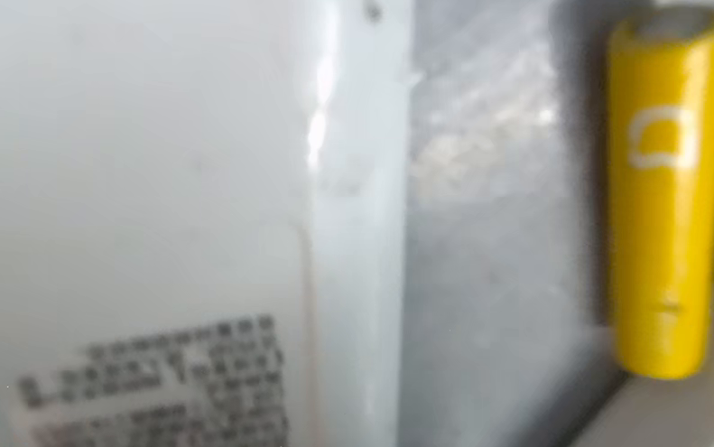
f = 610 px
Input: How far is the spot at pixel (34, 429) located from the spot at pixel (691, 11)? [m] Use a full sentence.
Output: Measured in 3D, the distance from the spot at pixel (34, 429) to the spot at pixel (691, 11) is 0.077 metres.
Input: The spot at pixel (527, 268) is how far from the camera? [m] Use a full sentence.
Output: The distance between the lens and the spot at pixel (527, 268) is 0.085 metres.
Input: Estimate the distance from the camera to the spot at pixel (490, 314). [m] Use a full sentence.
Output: By my estimate, the spot at pixel (490, 314) is 0.088 metres from the camera.
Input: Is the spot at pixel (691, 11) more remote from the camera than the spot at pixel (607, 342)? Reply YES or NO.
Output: NO.
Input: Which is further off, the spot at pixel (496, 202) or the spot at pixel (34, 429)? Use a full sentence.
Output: Of the spot at pixel (496, 202) and the spot at pixel (34, 429), the one farther from the camera is the spot at pixel (496, 202).
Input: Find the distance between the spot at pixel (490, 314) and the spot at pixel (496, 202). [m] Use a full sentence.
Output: distance from the spot at pixel (490, 314) to the spot at pixel (496, 202) is roughly 0.016 metres
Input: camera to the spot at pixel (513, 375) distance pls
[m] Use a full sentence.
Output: The spot at pixel (513, 375) appears at a camera distance of 0.094 metres.
